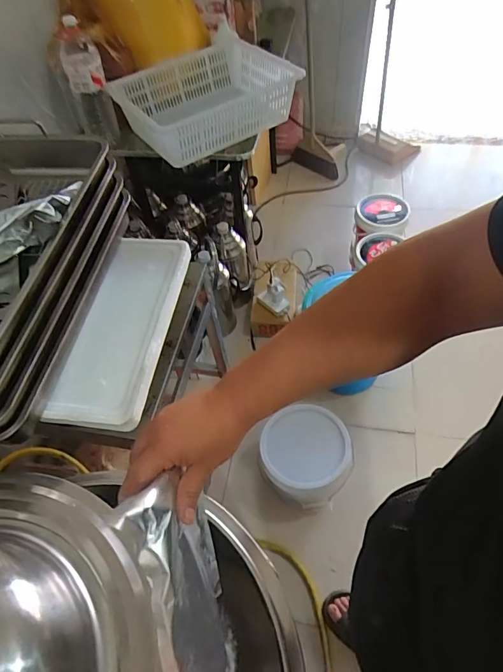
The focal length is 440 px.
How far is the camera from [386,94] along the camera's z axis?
1.73 metres

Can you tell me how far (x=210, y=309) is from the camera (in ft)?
3.60

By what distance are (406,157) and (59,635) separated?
6.837 ft

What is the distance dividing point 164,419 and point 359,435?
109.6 centimetres

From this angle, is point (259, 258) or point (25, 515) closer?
point (25, 515)

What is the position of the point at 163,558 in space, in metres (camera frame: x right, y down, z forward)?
(-0.074, 0.187, 0.367)

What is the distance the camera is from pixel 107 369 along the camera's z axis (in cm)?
93.8

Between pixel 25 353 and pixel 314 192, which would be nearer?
pixel 25 353

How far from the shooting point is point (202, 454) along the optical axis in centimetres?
41.0

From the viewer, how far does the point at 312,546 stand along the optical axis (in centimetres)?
126.3

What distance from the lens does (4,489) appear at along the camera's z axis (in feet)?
1.99

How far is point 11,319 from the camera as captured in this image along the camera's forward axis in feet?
2.07

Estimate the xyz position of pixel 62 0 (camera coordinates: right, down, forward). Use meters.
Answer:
(-0.427, -0.756, 0.985)

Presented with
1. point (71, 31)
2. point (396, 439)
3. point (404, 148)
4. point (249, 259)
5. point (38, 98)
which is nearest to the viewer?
point (71, 31)

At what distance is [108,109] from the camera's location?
3.505 ft

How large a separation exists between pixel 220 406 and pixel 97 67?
93.1 cm

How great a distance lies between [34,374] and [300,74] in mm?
912

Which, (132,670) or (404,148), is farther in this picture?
(404,148)

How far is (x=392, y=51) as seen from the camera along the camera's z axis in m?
1.53

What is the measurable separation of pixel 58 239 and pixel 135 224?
2.592ft

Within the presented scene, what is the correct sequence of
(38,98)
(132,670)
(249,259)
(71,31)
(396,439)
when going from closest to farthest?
(132,670) → (71,31) → (38,98) → (396,439) → (249,259)

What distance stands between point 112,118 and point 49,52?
183mm

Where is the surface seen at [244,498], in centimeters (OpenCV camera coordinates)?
(-2.0, 47.9, 128.5)
